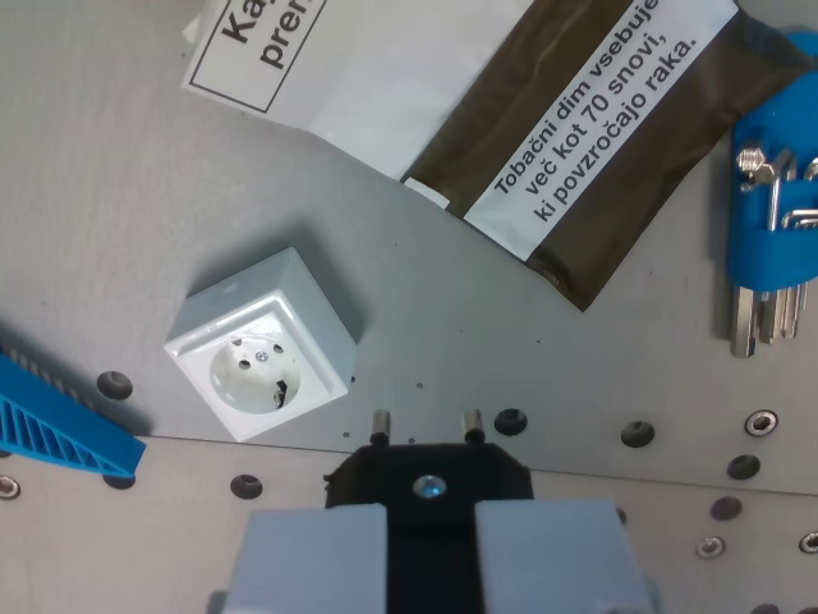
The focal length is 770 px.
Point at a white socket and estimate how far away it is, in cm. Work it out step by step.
Pixel: (260, 342)
Endpoints: (192, 383), (334, 312)
Size in pixels = sqrt((334 - 192)^2 + (383 - 312)^2) = 159 px
True size: about 7.5 cm
Distance from the camera = focal length * true size / size in pixels = 770 * 7.5 / 159 = 36.3 cm
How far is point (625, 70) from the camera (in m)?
0.328
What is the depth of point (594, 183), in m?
0.341
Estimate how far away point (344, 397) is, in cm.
41.7
